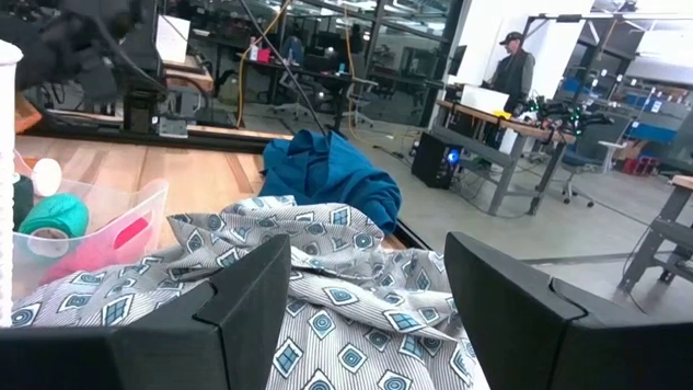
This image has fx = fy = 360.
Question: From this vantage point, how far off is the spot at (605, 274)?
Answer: Its depth is about 241.3 cm.

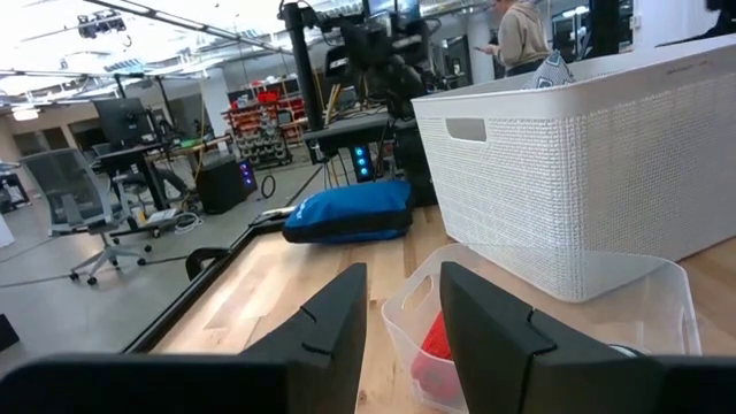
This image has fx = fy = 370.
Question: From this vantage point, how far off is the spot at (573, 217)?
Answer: Its depth is about 33.8 cm.

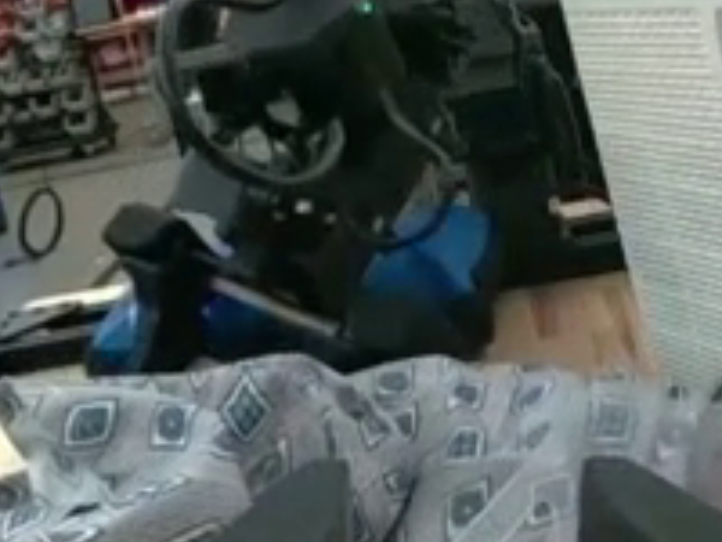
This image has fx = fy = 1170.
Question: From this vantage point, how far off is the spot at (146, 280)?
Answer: Its depth is about 57.8 cm.

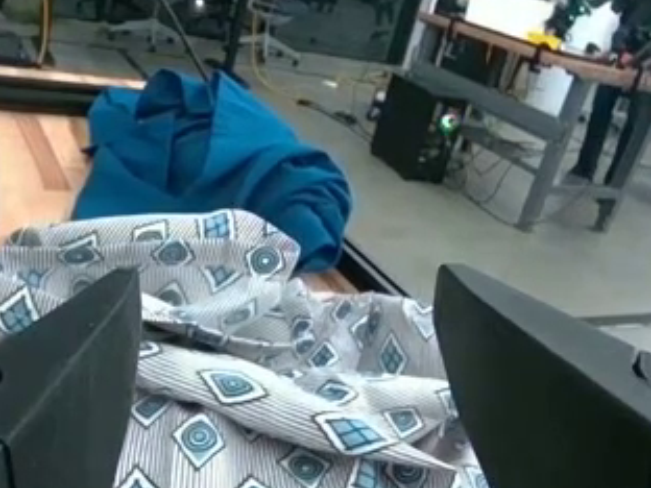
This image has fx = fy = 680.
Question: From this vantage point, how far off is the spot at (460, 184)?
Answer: Its depth is about 349.0 cm.

